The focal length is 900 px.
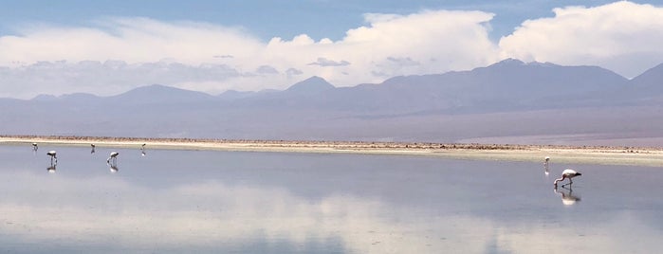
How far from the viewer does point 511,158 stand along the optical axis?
63531mm

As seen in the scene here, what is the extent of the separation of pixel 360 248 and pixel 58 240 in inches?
296

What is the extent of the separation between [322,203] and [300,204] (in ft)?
2.70

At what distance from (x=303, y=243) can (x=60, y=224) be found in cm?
740

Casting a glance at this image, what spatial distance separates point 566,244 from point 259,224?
27.7 ft

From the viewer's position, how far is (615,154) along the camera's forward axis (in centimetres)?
6906

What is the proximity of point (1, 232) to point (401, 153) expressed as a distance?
52.5m

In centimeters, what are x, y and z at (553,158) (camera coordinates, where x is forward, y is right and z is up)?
(6397, 1583, -227)

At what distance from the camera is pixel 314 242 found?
22.3m

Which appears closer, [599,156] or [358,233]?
[358,233]

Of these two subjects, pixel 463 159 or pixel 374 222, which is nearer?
pixel 374 222

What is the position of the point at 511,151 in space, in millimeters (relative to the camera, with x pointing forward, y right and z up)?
(75938, 15258, -2048)

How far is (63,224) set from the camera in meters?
25.0

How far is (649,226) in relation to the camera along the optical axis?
25500mm

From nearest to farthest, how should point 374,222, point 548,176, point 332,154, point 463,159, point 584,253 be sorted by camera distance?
point 584,253 < point 374,222 < point 548,176 < point 463,159 < point 332,154

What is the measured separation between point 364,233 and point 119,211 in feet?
27.9

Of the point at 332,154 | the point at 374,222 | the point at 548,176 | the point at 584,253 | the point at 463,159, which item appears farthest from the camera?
the point at 332,154

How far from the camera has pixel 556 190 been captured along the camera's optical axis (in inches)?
1473

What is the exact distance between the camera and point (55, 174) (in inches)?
1769

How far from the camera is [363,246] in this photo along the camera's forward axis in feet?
71.1

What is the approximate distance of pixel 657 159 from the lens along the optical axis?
197ft

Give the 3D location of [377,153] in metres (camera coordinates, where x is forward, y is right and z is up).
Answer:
(74.00, 3.83, -2.15)

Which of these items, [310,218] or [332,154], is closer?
[310,218]
